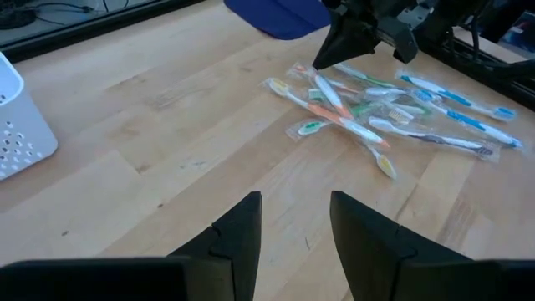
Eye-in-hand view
how should the end effector move to reach the toothbrush at (276,84), relative to itself 1 millimeter to the left / 14 millimeters up / 321 millimeters forward.
Teleop check — nudging the hand 200 millimeters forward, would it still be short of the slotted basket at (28,142)? True or false? False.
Where does the slotted basket at (28,142) sit, left or right, with respect to the gripper? Left.
